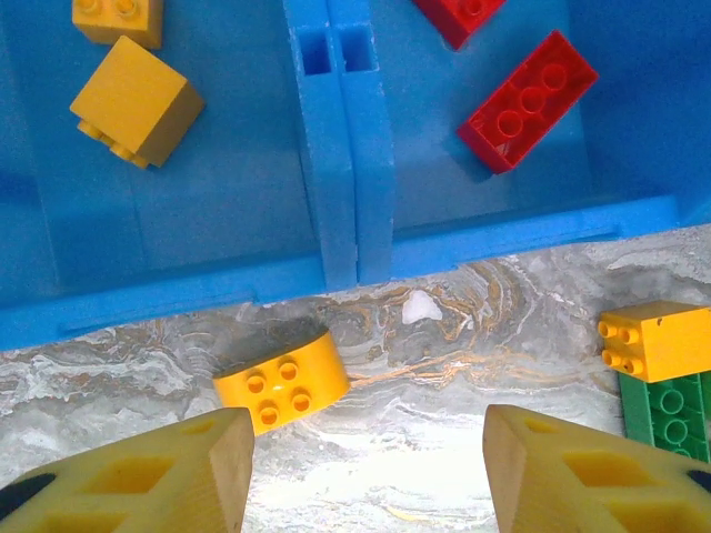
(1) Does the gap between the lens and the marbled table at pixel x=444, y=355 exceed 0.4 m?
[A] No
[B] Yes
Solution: [A] No
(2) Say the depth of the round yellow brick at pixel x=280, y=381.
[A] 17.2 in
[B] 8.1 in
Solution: [B] 8.1 in
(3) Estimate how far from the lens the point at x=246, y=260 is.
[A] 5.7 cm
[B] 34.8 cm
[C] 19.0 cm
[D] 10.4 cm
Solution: [C] 19.0 cm
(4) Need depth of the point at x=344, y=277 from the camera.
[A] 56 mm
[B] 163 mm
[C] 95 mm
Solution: [B] 163 mm
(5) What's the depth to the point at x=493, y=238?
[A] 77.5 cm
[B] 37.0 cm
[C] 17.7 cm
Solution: [C] 17.7 cm
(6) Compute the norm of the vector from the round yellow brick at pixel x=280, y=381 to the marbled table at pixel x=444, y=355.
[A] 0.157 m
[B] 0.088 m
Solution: [B] 0.088 m
